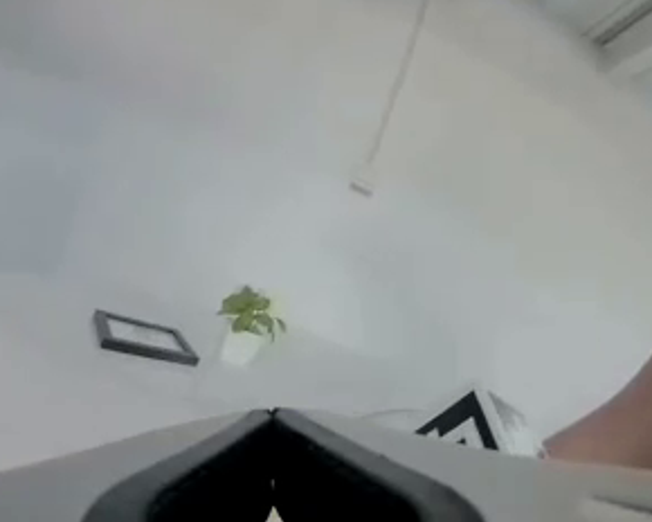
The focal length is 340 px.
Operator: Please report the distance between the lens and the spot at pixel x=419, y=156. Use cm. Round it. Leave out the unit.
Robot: 126
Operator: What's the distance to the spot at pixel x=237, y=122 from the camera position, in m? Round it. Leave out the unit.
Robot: 1.16
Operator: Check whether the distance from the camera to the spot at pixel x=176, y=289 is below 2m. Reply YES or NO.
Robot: YES
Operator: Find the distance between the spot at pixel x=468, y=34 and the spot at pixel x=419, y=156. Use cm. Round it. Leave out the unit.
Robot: 67
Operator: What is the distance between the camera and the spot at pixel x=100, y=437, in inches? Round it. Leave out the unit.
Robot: 9
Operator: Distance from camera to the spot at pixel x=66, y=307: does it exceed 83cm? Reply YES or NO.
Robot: NO
